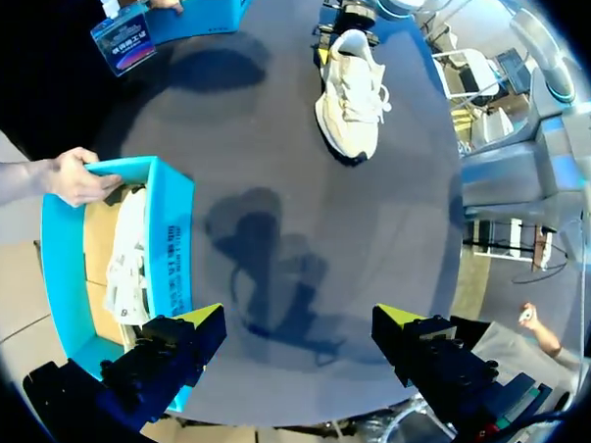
the surface at (392,182) depth estimate = 0.390m
closer one (the surface at (363,78), the surface at (352,201)) = the surface at (363,78)
the surface at (202,265) distance from viewpoint = 0.328m
the surface at (406,217) depth (from camera) = 0.395m
distance camera to the surface at (319,381) = 0.359m
camera depth of the surface at (158,78) = 0.310m
direct distance the surface at (202,265)–the surface at (319,381) = 0.354m
